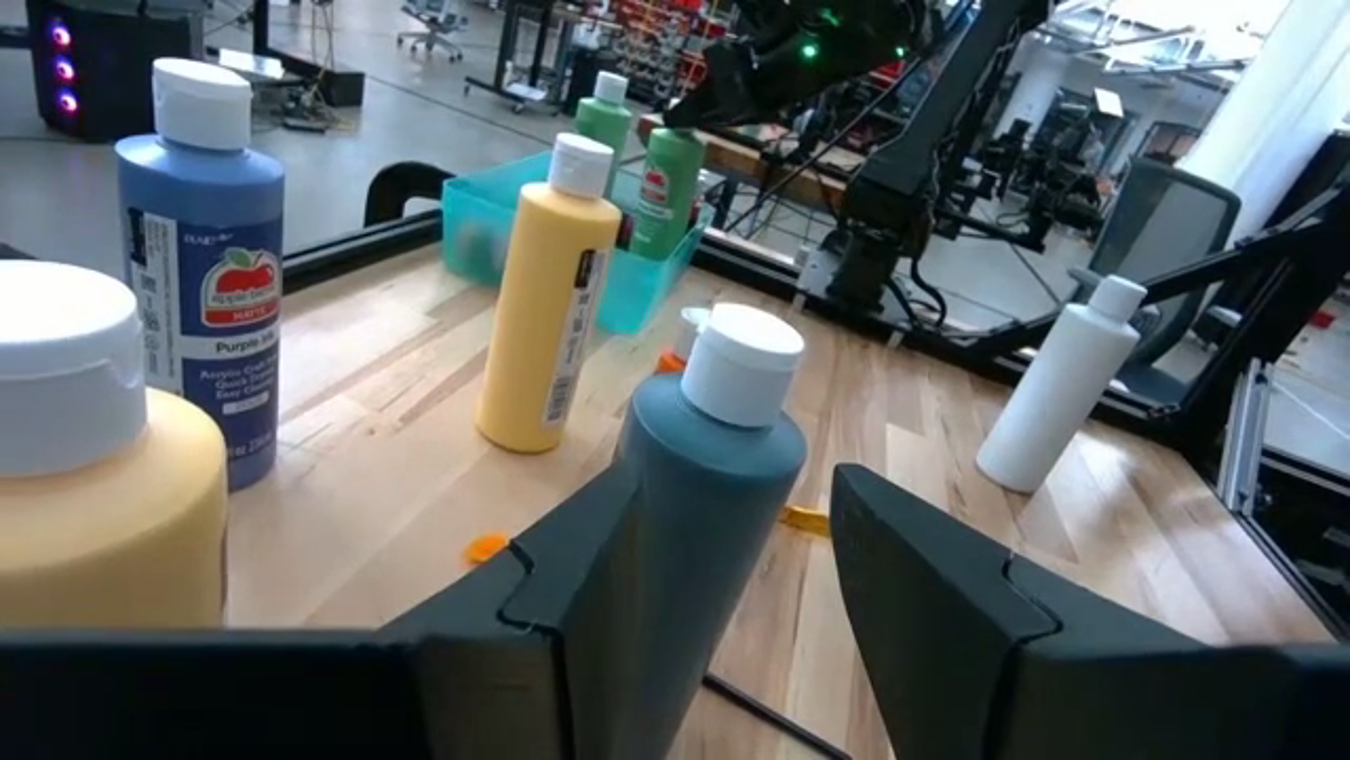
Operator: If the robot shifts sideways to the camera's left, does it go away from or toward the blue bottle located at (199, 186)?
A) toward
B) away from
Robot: A)
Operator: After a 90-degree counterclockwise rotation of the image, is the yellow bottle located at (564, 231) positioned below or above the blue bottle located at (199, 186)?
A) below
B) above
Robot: B)
